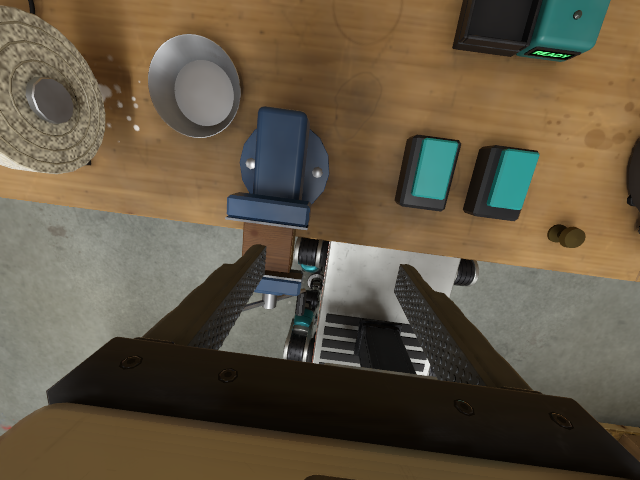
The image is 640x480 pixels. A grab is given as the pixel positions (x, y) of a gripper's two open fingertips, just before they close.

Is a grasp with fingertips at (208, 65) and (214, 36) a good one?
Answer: Yes

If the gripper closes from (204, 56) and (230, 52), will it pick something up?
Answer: No

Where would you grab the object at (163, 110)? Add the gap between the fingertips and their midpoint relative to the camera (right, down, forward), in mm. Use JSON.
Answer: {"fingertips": [[212, 67], [222, 40]], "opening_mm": 41, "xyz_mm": [-158, -285, 415]}

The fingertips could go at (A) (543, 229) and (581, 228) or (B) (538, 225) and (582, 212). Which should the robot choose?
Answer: A

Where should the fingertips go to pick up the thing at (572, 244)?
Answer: [[552, 249], [569, 219]]

